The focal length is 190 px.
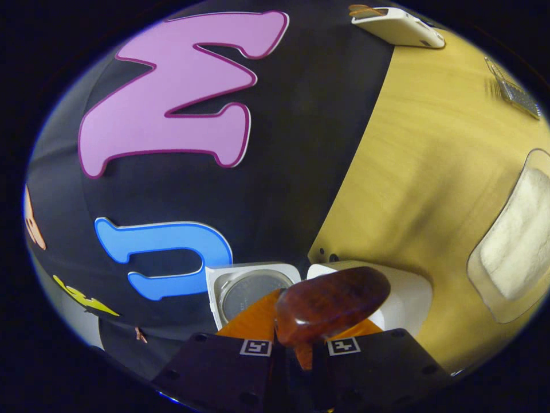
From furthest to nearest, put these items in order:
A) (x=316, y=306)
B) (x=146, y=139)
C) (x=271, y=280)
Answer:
1. (x=271, y=280)
2. (x=146, y=139)
3. (x=316, y=306)

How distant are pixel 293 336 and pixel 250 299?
0.322 meters

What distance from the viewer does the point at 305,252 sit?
59.5 centimetres

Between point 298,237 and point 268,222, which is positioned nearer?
point 268,222

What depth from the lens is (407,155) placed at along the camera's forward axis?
12.73 inches

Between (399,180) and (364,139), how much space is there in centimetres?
17.5

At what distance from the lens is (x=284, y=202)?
0.402 meters

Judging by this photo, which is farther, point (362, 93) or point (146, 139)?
point (362, 93)

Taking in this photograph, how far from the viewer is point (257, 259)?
1.497ft

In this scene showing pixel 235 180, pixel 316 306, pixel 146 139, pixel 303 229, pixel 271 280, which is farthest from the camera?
pixel 303 229

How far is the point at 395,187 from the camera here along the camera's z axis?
365 millimetres

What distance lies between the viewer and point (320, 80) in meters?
0.264

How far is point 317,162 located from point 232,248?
11.19 inches

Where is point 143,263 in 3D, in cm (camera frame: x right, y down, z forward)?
(-27.7, 12.8, 29.3)

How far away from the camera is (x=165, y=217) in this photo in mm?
276

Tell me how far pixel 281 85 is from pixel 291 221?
0.343 meters

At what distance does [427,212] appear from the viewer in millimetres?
283

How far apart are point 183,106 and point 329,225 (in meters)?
0.521

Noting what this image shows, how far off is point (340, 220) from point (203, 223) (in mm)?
388

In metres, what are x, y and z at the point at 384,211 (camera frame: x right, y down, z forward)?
(0.266, 0.014, 0.395)

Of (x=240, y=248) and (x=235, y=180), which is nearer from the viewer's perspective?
(x=235, y=180)

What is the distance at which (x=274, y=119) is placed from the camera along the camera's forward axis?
0.277 meters

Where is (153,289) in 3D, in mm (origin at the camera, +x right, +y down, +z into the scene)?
(-310, 226, 339)
